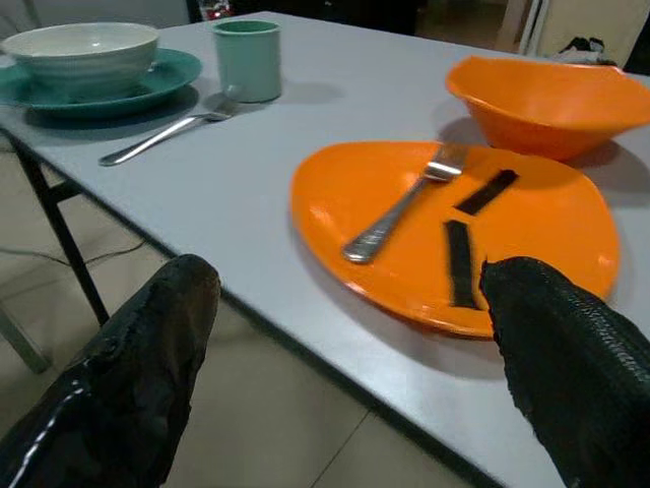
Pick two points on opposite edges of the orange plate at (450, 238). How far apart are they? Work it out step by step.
Actual size: about 19.7 cm
Edges: (295, 223), (619, 256)
Size in the image = sqrt((619 - 295)^2 + (256 - 223)^2) = 326 px
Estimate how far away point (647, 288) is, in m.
0.252
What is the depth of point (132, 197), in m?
0.340
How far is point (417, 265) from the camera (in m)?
0.259
